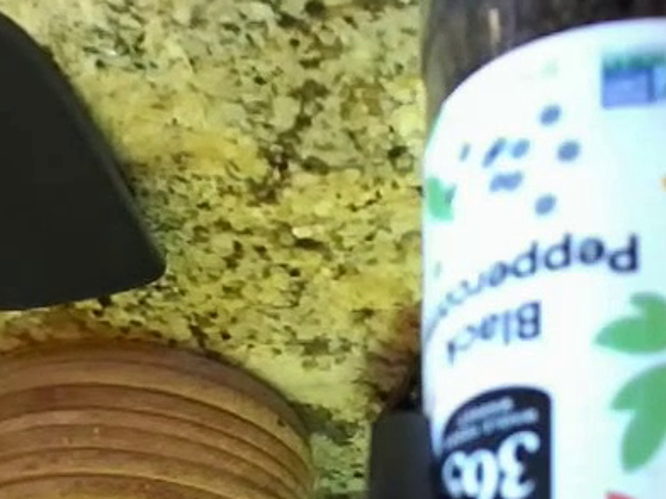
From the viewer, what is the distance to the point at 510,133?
15.5 cm

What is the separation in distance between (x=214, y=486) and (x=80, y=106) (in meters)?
0.185

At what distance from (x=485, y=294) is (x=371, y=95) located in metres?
0.315

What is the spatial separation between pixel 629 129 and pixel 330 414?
50.1cm

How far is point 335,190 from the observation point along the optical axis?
501mm

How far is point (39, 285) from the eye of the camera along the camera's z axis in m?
0.524

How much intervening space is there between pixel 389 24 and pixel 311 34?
2.7cm

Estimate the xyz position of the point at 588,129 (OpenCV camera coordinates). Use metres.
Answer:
(0.030, -0.014, 0.148)

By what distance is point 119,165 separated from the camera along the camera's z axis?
0.500 m

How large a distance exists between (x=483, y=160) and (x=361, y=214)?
1.160ft

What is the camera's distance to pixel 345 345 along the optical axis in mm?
586

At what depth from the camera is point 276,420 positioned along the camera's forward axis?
0.605 meters

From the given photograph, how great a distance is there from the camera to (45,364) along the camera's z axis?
0.586m

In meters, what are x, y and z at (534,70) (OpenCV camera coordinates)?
(0.025, -0.022, 0.157)

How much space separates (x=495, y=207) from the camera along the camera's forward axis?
0.152 m

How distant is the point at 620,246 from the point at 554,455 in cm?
2.5

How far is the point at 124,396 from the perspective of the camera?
570mm

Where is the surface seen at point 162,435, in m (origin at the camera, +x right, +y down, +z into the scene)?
(-0.076, 0.084, 0.563)
